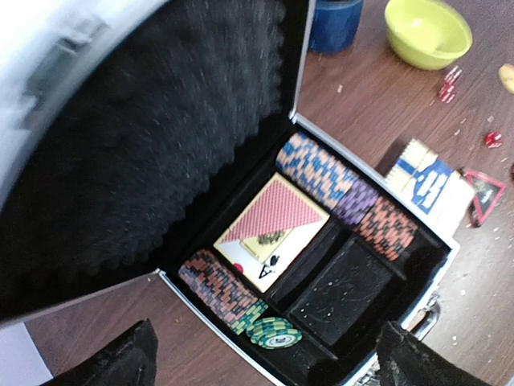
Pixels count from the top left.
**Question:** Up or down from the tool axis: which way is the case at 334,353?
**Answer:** Down

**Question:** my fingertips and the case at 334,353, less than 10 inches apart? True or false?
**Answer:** True

